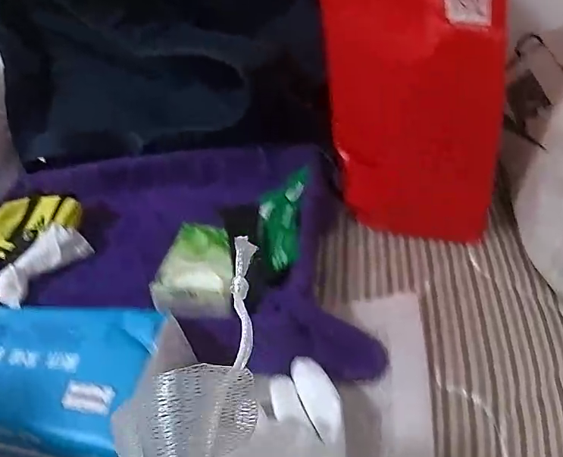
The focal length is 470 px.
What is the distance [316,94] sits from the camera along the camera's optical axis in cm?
43.6

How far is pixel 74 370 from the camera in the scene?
0.212m

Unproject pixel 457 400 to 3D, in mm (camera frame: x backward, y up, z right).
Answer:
(-243, -90, 105)

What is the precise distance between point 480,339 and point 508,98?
0.237 m

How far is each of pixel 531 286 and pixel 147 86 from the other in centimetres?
41.5

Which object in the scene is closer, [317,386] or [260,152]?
[317,386]

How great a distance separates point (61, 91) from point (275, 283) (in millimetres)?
388

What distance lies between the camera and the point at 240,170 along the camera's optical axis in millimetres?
419

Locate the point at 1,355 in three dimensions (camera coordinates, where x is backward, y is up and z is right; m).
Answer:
(-0.227, -0.068, -0.161)

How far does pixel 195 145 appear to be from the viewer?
428 mm

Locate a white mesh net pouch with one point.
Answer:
(184, 440)

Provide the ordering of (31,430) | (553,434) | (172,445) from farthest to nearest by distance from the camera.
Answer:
(553,434) > (31,430) > (172,445)

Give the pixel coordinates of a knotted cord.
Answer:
(242, 289)

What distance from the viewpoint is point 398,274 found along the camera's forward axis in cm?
32.6

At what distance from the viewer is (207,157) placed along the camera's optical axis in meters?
0.426

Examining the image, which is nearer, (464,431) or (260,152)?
(464,431)

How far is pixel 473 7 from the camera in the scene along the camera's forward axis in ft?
0.784

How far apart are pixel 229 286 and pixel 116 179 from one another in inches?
8.61

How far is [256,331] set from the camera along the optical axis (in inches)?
10.03
